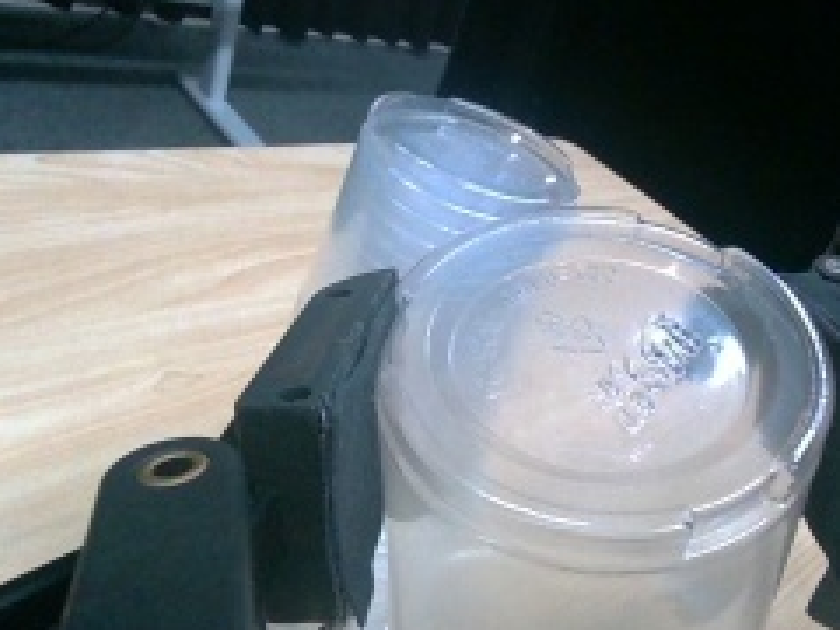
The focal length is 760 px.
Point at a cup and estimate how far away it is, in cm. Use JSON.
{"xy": [603, 390], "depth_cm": 8.6}
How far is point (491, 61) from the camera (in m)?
1.577
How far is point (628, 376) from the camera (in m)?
0.087
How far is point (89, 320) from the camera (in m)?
0.336
